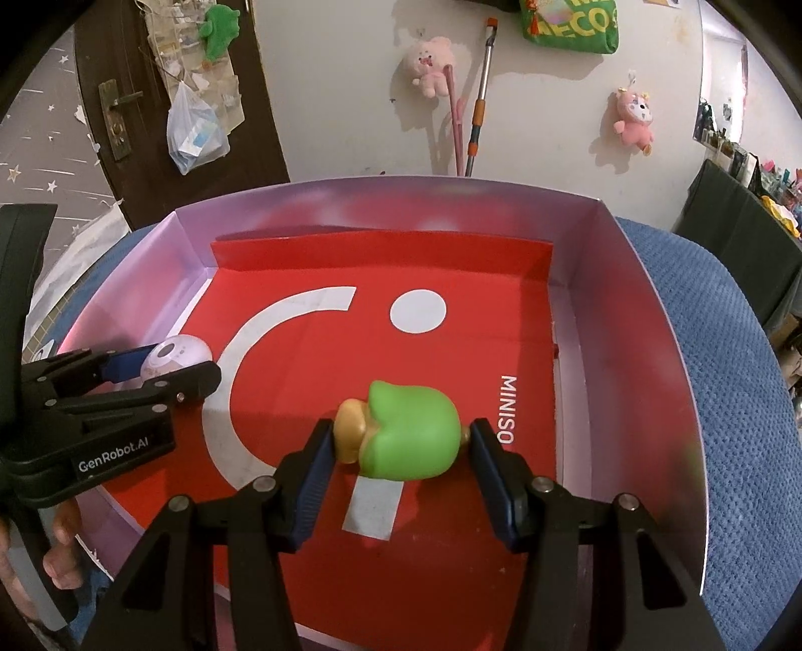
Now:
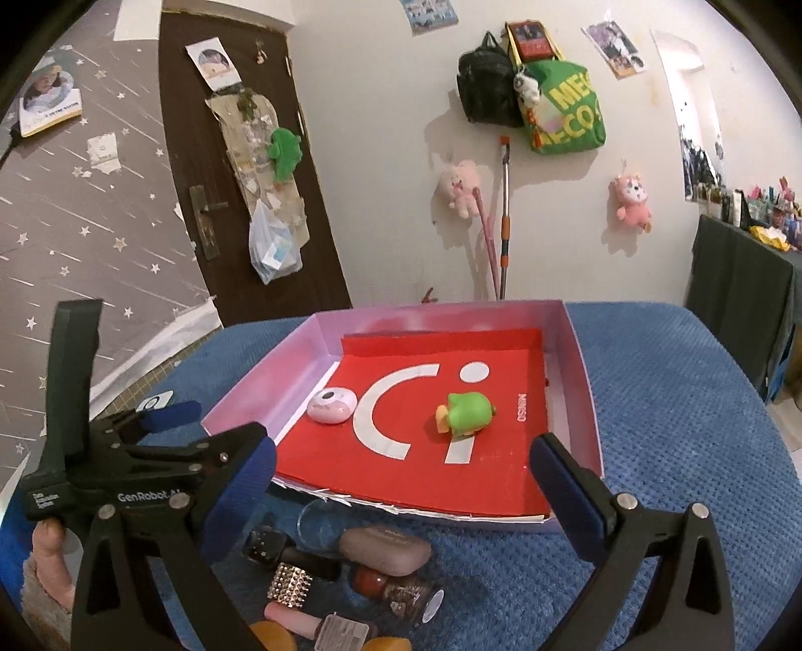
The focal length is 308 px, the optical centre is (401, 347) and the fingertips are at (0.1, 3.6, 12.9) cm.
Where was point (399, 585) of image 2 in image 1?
out of view
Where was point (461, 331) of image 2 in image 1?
[403, 230]
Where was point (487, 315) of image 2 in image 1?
[454, 206]
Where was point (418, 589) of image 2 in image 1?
out of view
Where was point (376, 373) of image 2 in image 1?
[253, 304]
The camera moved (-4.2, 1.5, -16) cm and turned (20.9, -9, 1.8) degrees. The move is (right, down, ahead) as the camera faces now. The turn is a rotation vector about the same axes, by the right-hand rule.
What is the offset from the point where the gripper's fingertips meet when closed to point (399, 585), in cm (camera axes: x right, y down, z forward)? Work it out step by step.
In image 1: out of view, so can't triangulate
Depth by eye ≈ 13.6 cm
Right of the camera ≈ -0.1 cm
Down from the camera ≈ 13.5 cm
Offset = (right, down, depth) - fingertips = (-0.1, 13.5, 13.6) - (0.1, 3.6, 12.9) = (-0.2, 9.9, 0.7) cm
Would the fingertips close on that exact spot? no
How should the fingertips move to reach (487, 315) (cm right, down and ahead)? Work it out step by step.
In image 1: (454, 206)
Lens distortion: small
Without the rotation = (454, 206) rotated by (-20.9, 9, -1.8) degrees = (496, 322)
Shift in x = 496 - 487 = 9 px, too small to triangulate
Depth by eye ≈ 32.8 cm
Right of the camera ≈ 9.4 cm
Down from the camera ≈ -3.6 cm
Offset = (right, down, depth) - fingertips = (9.4, -3.6, 32.8) - (0.1, 3.6, 12.9) = (9.3, -7.2, 19.9) cm
Would the fingertips close on that exact spot? no
